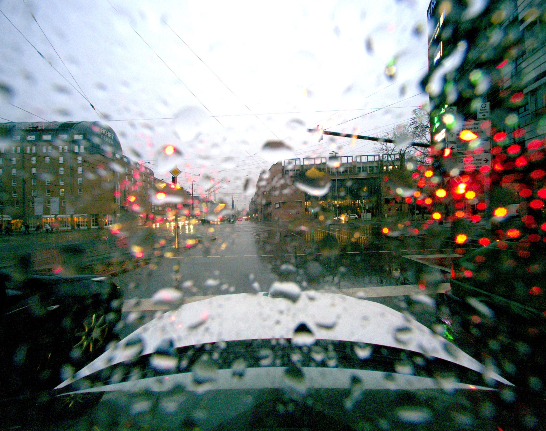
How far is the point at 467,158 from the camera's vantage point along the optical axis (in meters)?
11.9

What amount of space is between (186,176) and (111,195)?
62574 mm

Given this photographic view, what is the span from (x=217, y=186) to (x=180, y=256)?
4.74m

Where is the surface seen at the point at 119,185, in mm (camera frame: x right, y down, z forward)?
(-46860, -8537, 61030)

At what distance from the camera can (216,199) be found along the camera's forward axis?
37.7 feet

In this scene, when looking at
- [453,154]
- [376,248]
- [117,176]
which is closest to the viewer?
[376,248]

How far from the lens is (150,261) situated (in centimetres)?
692

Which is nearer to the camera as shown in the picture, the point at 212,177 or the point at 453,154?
the point at 212,177

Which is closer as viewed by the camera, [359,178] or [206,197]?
[206,197]

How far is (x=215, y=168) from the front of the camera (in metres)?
11.2

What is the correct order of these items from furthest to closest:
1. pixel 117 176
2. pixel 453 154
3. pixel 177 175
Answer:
pixel 117 176 → pixel 453 154 → pixel 177 175

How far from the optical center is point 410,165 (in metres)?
13.3

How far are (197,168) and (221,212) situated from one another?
155 ft

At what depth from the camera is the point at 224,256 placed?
303 inches

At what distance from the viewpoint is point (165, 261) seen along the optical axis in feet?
23.8

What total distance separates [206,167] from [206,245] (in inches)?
164

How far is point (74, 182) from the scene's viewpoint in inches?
2067

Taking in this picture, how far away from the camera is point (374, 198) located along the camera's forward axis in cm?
6381

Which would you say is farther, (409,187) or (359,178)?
(359,178)

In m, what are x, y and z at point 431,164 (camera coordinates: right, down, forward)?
(9.76, -3.07, 12.84)

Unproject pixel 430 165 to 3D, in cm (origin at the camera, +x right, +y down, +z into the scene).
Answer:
(967, -307, 1289)

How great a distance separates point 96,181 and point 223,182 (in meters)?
60.5

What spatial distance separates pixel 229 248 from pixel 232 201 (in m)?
49.2
